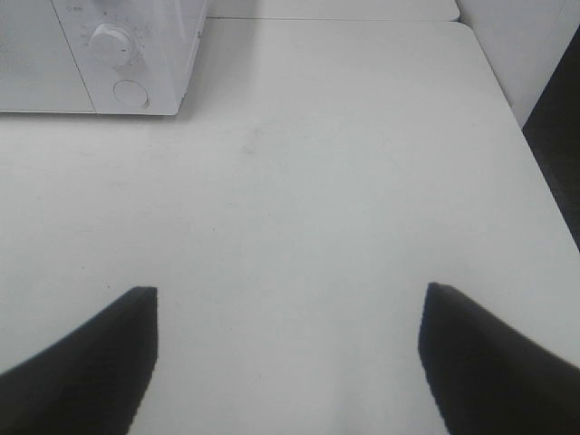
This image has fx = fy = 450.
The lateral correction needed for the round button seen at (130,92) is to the left.
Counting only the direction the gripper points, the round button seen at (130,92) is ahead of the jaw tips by 0.401 m.
